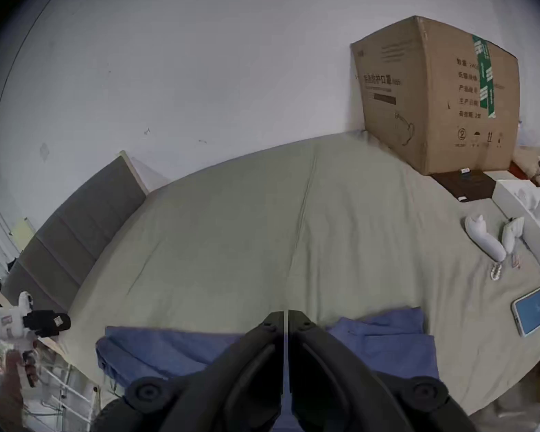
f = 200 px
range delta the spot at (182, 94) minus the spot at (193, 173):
-25.6 cm
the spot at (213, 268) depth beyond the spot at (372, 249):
9.5 cm
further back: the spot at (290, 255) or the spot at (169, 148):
the spot at (169, 148)
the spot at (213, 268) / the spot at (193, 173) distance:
89.1 cm
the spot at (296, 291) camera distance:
32.4 cm
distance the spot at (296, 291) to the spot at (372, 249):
17.0 cm
